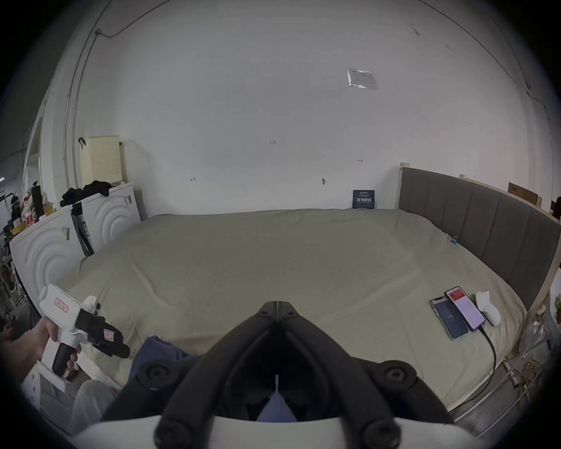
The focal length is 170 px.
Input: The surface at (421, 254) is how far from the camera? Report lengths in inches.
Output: 20.1 inches.
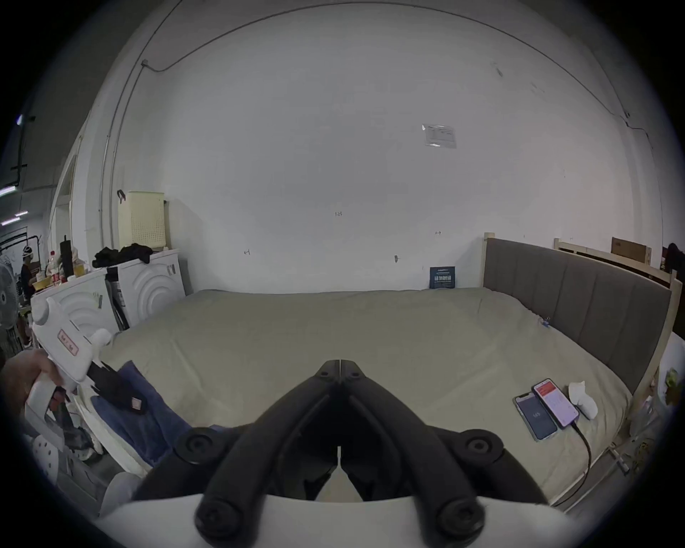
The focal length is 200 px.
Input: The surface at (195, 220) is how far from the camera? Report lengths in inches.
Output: 50.6 inches.
